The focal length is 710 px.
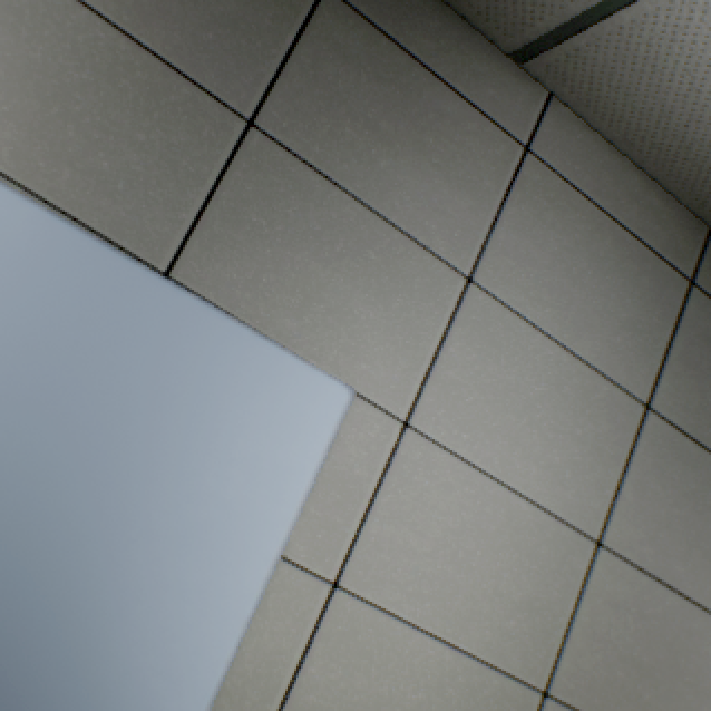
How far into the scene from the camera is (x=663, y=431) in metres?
2.65

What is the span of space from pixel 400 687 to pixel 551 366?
106cm

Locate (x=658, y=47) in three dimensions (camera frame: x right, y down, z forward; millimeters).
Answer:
(799, -849, 2125)

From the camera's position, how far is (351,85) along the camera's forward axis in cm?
205

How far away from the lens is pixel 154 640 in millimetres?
1504

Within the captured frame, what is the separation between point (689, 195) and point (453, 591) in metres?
1.55

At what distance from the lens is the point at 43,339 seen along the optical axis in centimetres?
143

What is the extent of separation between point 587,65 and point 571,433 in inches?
44.1

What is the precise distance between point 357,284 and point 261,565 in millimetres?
824

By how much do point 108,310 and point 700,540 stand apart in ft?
7.20

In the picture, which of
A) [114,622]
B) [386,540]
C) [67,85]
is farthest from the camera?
[386,540]

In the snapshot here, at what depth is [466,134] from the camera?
7.43 ft

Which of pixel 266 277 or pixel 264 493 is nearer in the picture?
pixel 264 493

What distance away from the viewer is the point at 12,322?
4.61 feet

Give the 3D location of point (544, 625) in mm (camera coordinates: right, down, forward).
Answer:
(540, 811, 2355)

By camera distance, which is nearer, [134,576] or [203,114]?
[134,576]

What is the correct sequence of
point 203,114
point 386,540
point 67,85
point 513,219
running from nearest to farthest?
point 67,85
point 203,114
point 386,540
point 513,219

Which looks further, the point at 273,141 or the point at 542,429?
the point at 542,429

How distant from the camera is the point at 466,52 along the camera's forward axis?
227cm

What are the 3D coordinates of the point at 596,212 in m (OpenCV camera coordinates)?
(0.76, -0.48, 2.53)

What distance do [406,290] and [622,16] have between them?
92 centimetres

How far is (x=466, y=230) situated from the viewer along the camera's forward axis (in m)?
2.25

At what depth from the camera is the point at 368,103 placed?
208 cm
